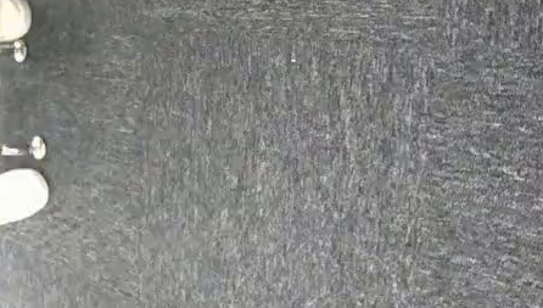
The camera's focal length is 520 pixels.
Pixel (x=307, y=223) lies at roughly 27.5 in from the camera.
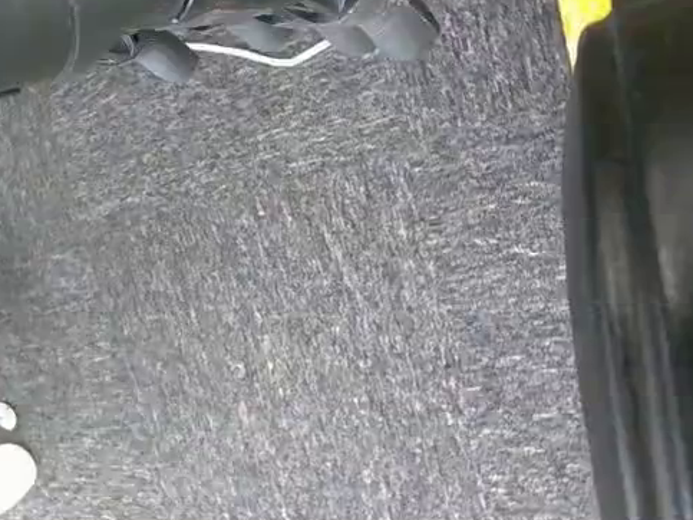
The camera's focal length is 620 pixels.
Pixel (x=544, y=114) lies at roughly 22.5 in from the camera.
